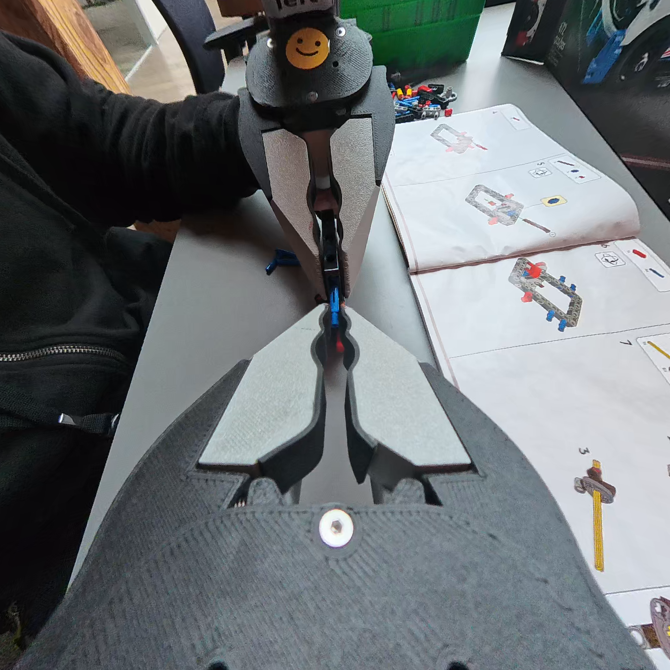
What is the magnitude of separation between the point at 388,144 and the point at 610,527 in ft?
0.783

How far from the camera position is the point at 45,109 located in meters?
0.252

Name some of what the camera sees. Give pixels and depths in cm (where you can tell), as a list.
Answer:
- green bin (417,32): 41.4 cm
- small blue pin (335,307)
- set box (598,47): 31.7 cm

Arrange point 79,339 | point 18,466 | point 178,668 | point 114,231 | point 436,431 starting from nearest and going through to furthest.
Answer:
1. point 178,668
2. point 436,431
3. point 18,466
4. point 79,339
5. point 114,231

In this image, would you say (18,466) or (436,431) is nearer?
(436,431)

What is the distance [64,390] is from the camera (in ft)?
0.724

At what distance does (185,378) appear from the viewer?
0.749ft

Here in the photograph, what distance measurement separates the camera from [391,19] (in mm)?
399

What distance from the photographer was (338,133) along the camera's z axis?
0.161m

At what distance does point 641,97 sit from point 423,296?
0.299m

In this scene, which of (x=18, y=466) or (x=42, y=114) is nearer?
(x=18, y=466)

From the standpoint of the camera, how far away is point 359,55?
0.160m

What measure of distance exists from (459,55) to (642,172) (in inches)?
13.57

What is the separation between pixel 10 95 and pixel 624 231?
52.7cm

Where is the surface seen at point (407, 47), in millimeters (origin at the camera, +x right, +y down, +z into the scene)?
(110, -438, 428)

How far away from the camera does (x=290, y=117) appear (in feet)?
0.542

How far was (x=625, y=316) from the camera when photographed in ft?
0.667

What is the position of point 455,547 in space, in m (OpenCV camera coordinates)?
(0.020, 0.036, 0.047)
